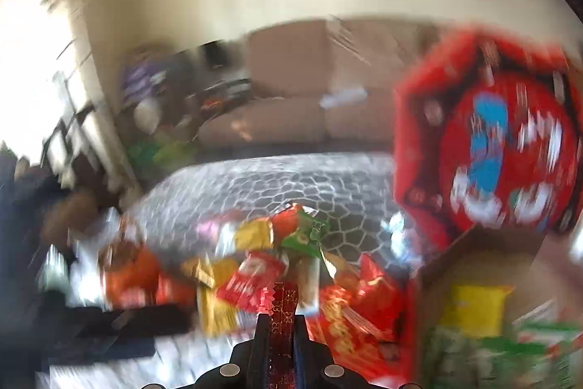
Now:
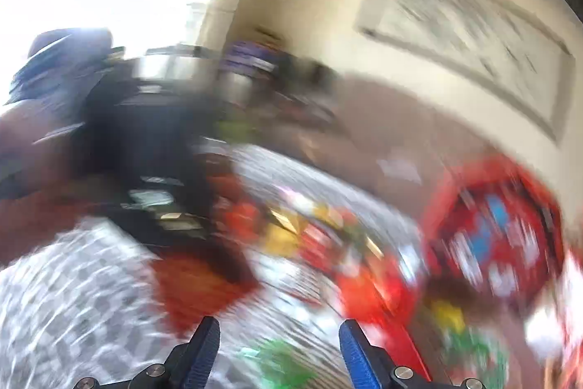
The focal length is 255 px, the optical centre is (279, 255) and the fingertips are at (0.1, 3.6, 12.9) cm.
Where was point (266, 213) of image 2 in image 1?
[191, 279]
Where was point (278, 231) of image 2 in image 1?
[208, 296]
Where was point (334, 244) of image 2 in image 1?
[279, 273]
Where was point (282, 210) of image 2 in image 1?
[205, 264]
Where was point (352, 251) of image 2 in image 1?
[310, 267]
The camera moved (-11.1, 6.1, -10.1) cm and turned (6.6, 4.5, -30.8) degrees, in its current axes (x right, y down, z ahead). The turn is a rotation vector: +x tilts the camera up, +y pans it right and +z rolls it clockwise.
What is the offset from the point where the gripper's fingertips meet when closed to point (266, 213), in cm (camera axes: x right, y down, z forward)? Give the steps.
In image 1: (191, 279)
Lens distortion: small
Corrected for the turn = (191, 279) rotated by (-6.6, -4.5, 30.8) degrees = (160, 253)
Disparity in x = 160 - 266 = -106 px
Pixels from centre = 160 - 279 = -119 px
Depth = (focal length * move right - pixels from centre * move ahead) / disparity = (255 * (-11.1) - (-119) * (-10.1)) / (-106) = (-2830.5 - 1201.9) / (-106) = -4032.4 / (-106) = 38.0 cm
Right of the camera ~ -2.1 cm
Down from the camera ~ -6.3 cm
Offset = (right, down, depth) - fingertips = (-2.1, -6.3, 38.0) - (0.1, 3.6, 12.9) = (-2.2, -9.9, 25.1) cm
Is that point where the fingertips would close? no
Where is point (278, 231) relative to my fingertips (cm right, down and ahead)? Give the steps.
In image 1: (208, 296)
Lens distortion: small
Corrected for the turn = (208, 296) rotated by (-6.6, -4.5, 30.8) degrees = (166, 277)
Disparity in x = 166 - 278 = -112 px
Pixels from centre = 166 - 279 = -113 px
Depth = (focal length * move right - pixels from centre * move ahead) / disparity = (255 * (-11.1) - (-113) * (-10.1)) / (-112) = (-2830.5 - 1141.3) / (-112) = -3971.8 / (-112) = 35.5 cm
Right of the camera = (x - centre x) * depth / focal length = (278 - 279) * 35.5 / 255 = -0.1 cm
Down from the camera = (y - centre y) * depth / focal length = (231 - 255) * 35.5 / 255 = -3.3 cm
Offset = (right, down, depth) - fingertips = (-0.1, -3.3, 35.5) - (0.1, 3.6, 12.9) = (-0.2, -6.9, 22.6) cm
Is that point where the fingertips would close? no
